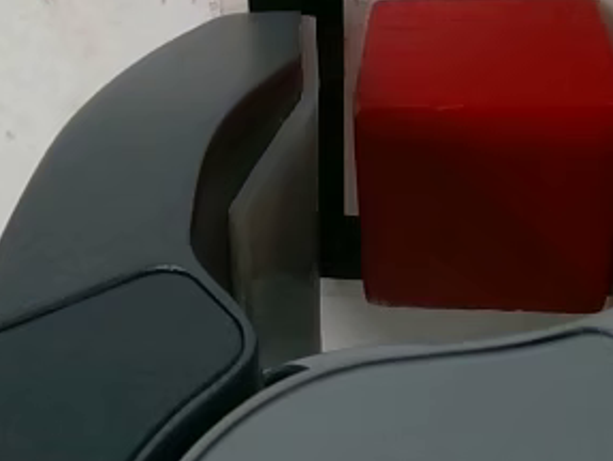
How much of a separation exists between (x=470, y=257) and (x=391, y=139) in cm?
2.3

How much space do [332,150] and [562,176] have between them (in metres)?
0.056

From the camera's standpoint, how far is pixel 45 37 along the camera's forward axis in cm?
16.2

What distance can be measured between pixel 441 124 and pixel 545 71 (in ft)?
0.063

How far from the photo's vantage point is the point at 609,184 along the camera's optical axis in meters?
0.118

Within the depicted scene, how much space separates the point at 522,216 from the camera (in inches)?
4.82

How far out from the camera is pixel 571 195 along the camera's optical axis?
12.0 centimetres

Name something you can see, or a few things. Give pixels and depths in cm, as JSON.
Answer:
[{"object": "red cube", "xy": [492, 159], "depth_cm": 11.8}]

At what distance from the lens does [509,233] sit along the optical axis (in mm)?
124

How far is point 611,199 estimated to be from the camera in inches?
4.70

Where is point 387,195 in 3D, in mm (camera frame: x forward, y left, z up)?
(124, -12, 5)

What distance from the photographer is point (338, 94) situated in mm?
158

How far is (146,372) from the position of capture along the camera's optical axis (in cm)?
6.9

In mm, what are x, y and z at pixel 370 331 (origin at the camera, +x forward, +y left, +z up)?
(191, -14, -22)
